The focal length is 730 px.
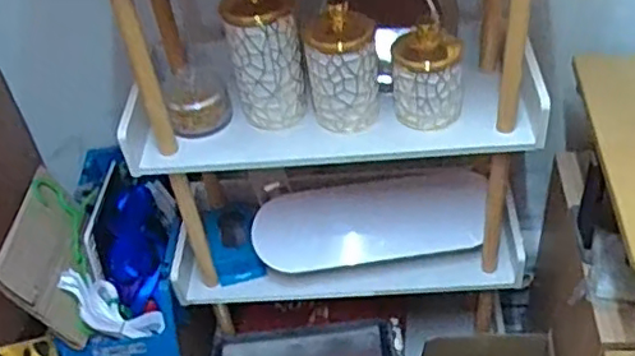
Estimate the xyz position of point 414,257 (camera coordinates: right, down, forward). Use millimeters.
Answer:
(181, 147, 1344)

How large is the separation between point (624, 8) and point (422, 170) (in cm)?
44.7

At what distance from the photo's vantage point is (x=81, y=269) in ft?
4.42

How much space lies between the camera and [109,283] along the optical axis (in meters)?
1.38

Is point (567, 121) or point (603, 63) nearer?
point (603, 63)

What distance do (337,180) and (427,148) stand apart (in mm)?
269

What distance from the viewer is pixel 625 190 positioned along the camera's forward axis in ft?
3.11

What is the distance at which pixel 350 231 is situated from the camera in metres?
1.35

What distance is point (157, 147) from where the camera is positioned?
1.15 metres

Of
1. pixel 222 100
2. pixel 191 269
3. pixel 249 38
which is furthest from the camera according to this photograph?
pixel 191 269

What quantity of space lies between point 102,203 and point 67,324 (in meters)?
0.28

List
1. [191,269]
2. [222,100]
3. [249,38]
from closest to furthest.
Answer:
1. [249,38]
2. [222,100]
3. [191,269]

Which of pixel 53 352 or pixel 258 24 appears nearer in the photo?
pixel 258 24

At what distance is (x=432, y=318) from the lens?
1.47 m

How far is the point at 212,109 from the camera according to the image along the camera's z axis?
1179 millimetres

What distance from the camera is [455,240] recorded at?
4.355 ft

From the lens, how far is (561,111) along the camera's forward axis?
1371mm

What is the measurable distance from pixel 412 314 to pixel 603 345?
51.8 cm

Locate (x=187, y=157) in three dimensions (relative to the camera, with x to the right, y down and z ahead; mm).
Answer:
(-206, -31, 1180)

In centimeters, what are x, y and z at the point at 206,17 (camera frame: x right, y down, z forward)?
(-21.5, -31.2, 146.4)

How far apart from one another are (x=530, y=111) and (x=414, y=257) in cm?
39.6

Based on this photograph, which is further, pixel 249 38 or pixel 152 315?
pixel 152 315

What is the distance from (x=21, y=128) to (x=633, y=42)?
4.259ft
